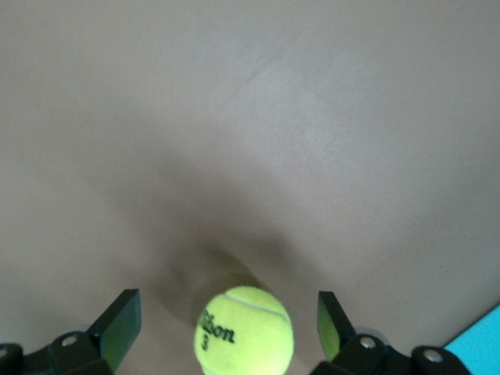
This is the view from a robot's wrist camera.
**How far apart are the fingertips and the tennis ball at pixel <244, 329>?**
0.8 inches.

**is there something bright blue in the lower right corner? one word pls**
Yes

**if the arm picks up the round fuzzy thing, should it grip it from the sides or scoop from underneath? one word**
Sides

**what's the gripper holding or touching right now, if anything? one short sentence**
It doesn't look like it's gripping anything; the jaws are open on either side of a tennis ball.

